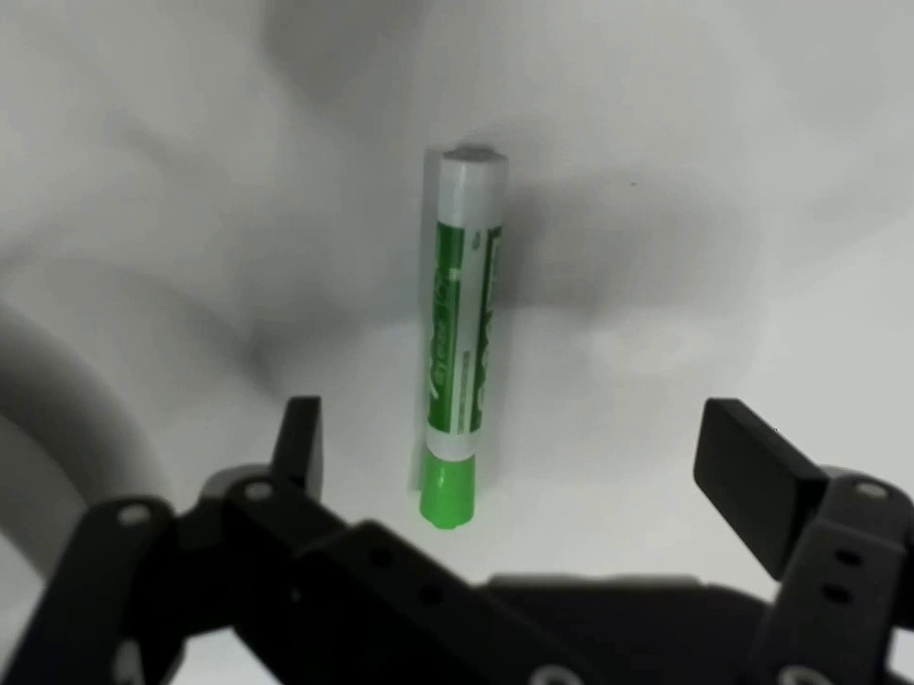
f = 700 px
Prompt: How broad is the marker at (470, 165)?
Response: 1.7 centimeters

